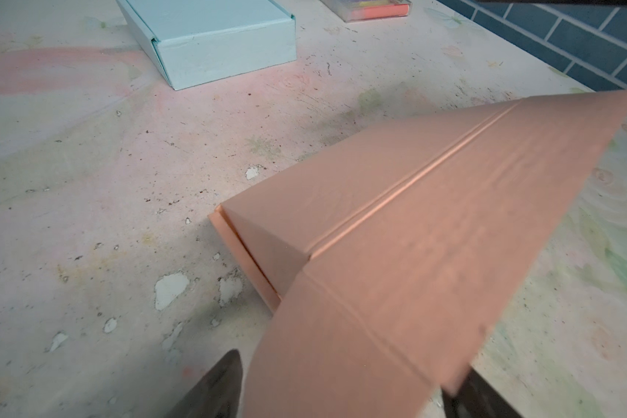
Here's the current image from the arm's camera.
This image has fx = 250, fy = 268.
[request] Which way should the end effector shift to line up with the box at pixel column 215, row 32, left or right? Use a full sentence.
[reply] The lateral correction needed for the box at pixel column 215, row 32 is to the left.
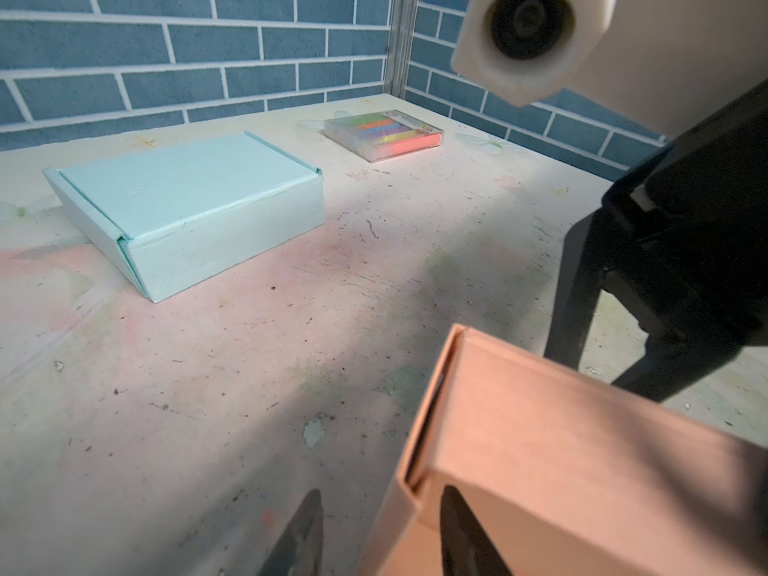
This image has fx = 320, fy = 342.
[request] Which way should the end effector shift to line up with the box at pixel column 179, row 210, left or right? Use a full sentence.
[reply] The lateral correction needed for the box at pixel column 179, row 210 is to the left.
